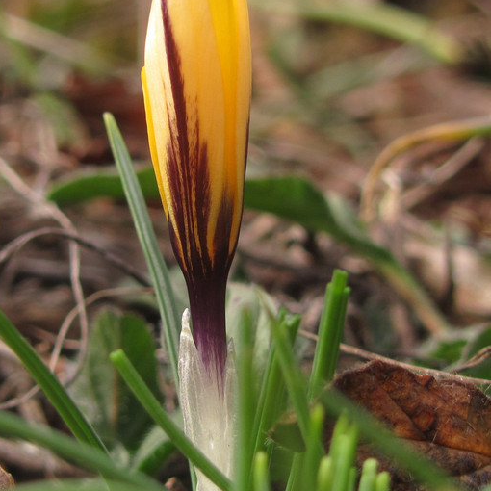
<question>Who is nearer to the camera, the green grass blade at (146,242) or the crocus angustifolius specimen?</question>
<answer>the crocus angustifolius specimen</answer>
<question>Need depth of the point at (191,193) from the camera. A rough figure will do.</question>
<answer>6 in</answer>
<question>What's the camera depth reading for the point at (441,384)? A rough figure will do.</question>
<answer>7 in</answer>
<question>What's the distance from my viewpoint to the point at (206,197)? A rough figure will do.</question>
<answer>6 in</answer>
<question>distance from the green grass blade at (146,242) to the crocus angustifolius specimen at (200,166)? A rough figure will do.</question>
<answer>1 in</answer>
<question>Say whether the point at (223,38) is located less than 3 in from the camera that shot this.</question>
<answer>no</answer>
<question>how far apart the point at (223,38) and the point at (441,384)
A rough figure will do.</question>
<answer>2 in</answer>
